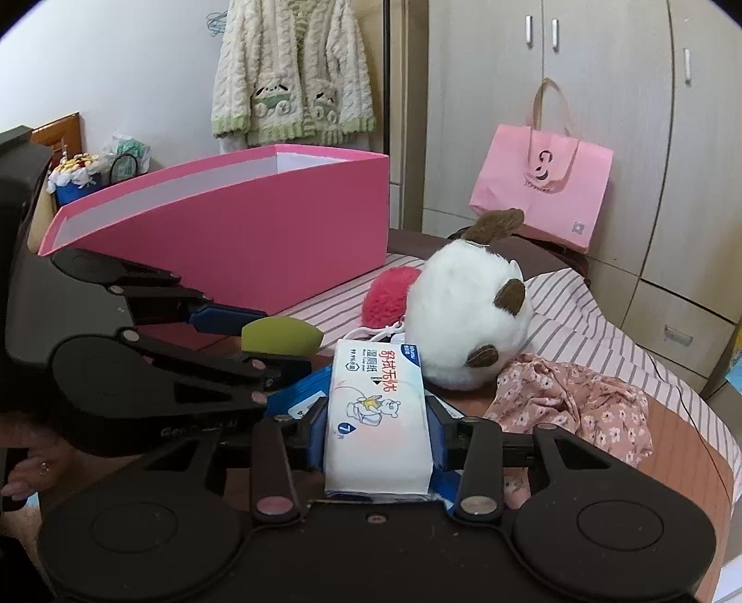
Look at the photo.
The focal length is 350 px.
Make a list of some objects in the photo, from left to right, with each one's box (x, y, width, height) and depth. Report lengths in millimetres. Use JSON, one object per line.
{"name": "pink box", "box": [39, 145, 350, 169], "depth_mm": 229}
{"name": "white knitted cardigan", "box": [211, 0, 165, 146], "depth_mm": 825}
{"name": "blue plastic packet", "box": [267, 366, 197, 146], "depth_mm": 170}
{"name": "striped cloth", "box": [282, 254, 460, 247], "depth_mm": 314}
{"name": "red fluffy pom-pom", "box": [361, 267, 60, 62], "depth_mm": 230}
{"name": "white plush toy", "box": [405, 209, 128, 182], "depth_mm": 166}
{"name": "pink paper bag", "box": [469, 78, 144, 175], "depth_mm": 652}
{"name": "pink floral cloth", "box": [484, 354, 168, 154], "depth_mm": 121}

